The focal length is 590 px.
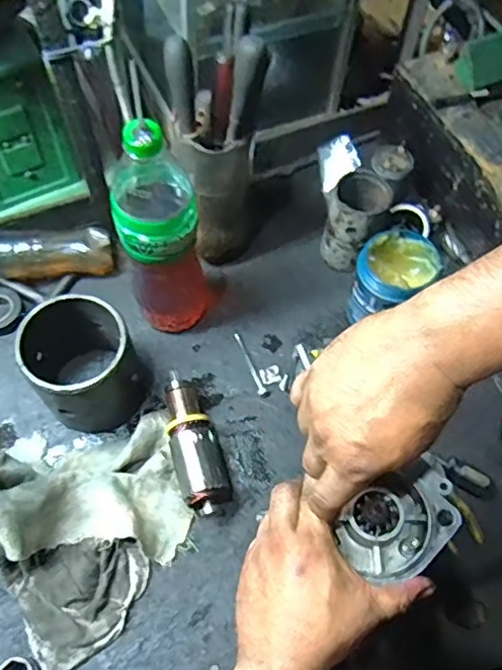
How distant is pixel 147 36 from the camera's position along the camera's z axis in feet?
3.448

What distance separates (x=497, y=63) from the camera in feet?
2.517

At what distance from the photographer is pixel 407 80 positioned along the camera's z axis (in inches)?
31.51

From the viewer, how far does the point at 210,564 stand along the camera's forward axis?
1.940ft

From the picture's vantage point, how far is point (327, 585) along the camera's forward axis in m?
0.422

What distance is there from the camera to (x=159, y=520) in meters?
0.598

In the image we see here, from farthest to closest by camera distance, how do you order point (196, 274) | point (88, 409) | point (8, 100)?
point (8, 100), point (196, 274), point (88, 409)

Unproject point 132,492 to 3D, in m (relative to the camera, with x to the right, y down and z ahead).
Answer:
(-0.123, 0.164, 0.597)

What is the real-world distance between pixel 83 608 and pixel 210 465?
18.5 centimetres

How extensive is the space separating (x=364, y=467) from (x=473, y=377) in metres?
0.088

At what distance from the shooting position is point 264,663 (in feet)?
1.296

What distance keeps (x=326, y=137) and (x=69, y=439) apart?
1.732ft

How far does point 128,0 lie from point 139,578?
0.887 meters

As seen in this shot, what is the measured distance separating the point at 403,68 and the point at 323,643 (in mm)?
701

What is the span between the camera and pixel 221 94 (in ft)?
2.055

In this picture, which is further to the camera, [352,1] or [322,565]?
[352,1]

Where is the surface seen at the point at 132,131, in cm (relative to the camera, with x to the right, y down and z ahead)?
(-9.6, -16.2, 50.3)

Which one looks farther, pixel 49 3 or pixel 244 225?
pixel 244 225

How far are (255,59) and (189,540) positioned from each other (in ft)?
1.530

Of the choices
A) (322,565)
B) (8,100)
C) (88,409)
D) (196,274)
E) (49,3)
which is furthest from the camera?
(8,100)

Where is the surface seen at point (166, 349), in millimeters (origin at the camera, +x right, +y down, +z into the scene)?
(-101, 20, 711)

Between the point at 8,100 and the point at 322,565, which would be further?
the point at 8,100

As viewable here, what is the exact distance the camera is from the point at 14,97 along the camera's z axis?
759 millimetres
